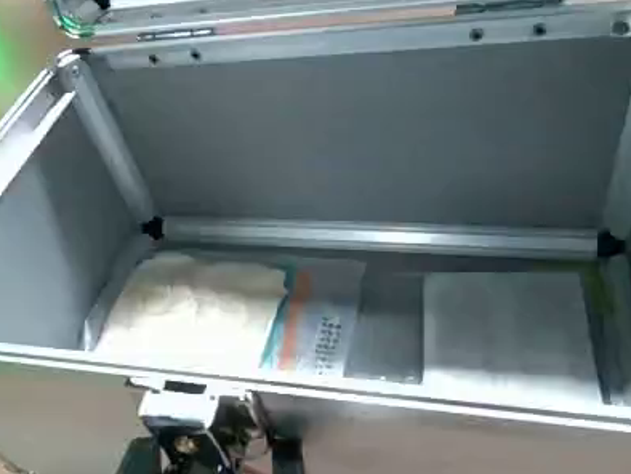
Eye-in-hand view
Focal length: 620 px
[INFO] nearer item, the spot at pixel 348,208 vs the spot at pixel 447,469: the spot at pixel 447,469
[INFO] nearer item, the latch at 202,413 vs the spot at pixel 441,290: the latch at 202,413
[INFO] nearer item, the spot at pixel 253,172 vs the spot at pixel 574,452: the spot at pixel 574,452
[INFO] the spot at pixel 104,60–the latch at 202,413 distance: 0.19 meters
[INFO] measured depth of the spot at pixel 104,60: 0.26 meters
[INFO] camera-to-spot at pixel 95,87 distance: 0.27 meters
[INFO] Euclidean distance the spot at pixel 348,208 to the spot at pixel 95,87: 0.13 meters
